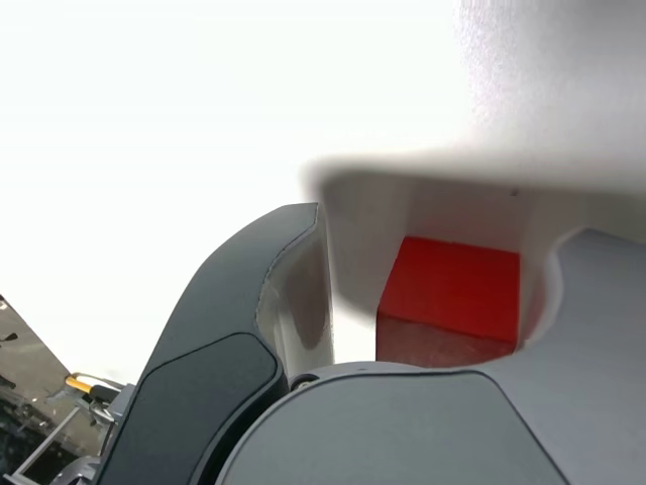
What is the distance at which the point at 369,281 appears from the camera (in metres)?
0.171

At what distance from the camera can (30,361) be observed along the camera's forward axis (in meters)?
3.079

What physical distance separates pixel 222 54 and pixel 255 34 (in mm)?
15

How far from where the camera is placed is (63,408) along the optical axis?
136.55 inches

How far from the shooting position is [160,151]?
0.556 ft

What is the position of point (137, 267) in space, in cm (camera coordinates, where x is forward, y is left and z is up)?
(23.9, 11.1, -1.5)

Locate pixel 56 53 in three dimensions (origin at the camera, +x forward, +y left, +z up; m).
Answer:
(0.157, 0.106, 0.076)

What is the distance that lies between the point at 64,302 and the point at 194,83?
0.265 m

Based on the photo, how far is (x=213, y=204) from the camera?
17.8 cm

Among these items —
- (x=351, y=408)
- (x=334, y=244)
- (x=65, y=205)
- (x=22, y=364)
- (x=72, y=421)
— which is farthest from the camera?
(x=72, y=421)

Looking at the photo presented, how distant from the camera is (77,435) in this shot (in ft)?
12.492

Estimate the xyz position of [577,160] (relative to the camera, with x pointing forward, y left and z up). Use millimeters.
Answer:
(110, -72, 23)

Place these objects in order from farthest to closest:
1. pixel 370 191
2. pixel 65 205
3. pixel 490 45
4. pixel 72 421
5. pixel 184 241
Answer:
pixel 72 421, pixel 65 205, pixel 184 241, pixel 370 191, pixel 490 45

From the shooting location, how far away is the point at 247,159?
0.506 feet

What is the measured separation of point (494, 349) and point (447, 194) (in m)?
0.052

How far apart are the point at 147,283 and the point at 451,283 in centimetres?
19.5

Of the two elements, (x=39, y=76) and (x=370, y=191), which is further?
(x=39, y=76)

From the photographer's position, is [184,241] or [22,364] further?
[22,364]

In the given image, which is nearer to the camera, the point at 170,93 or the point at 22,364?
the point at 170,93

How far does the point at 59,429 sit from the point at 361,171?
14.972 feet

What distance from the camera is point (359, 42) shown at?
0.112 meters

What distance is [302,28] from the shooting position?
0.116 m

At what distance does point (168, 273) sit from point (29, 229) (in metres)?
0.114
